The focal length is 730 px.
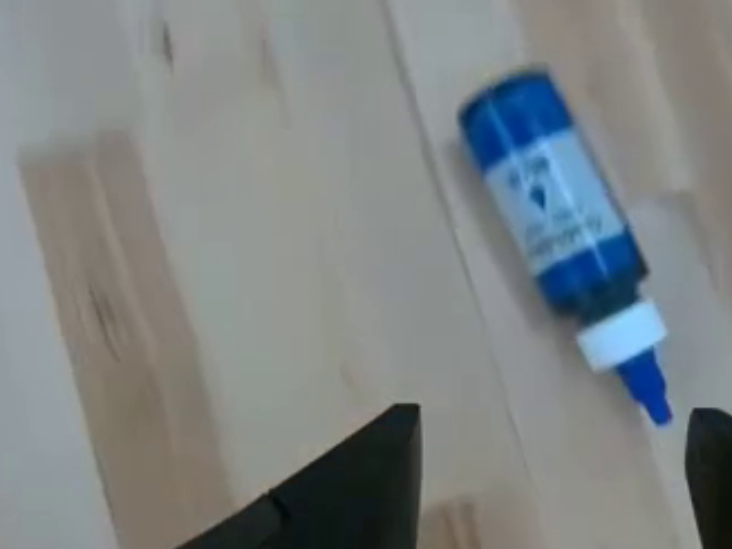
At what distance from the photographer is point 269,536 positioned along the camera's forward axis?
0.07 meters

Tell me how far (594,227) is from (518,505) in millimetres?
97

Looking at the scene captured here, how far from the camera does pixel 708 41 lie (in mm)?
257

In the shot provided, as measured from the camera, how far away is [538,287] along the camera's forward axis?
23.0 centimetres

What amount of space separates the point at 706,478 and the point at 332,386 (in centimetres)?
16.6

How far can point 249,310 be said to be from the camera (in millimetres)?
252

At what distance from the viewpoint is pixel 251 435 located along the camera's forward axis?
0.25m

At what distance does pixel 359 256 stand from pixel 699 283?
0.12 meters

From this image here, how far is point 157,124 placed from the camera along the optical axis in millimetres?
263

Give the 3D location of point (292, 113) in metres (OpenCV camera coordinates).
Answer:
(-0.024, -0.055, 0.261)

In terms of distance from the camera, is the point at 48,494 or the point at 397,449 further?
the point at 48,494

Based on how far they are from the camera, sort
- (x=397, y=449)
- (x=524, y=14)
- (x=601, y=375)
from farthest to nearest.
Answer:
(x=524, y=14)
(x=601, y=375)
(x=397, y=449)

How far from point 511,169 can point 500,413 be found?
8.2cm

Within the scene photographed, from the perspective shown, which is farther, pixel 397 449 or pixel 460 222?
pixel 460 222

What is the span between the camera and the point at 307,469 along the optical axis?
8.3 cm

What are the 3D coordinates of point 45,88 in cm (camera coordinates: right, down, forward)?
(-10.5, -6.2, 26.7)

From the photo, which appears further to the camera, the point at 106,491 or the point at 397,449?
the point at 106,491

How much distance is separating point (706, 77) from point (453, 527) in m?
0.19

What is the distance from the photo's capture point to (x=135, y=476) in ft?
0.81

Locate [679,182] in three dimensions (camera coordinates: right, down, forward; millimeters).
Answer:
(113, -34, 250)

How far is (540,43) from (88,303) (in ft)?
0.59

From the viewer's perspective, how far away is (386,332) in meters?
0.25

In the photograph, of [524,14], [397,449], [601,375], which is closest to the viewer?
[397,449]
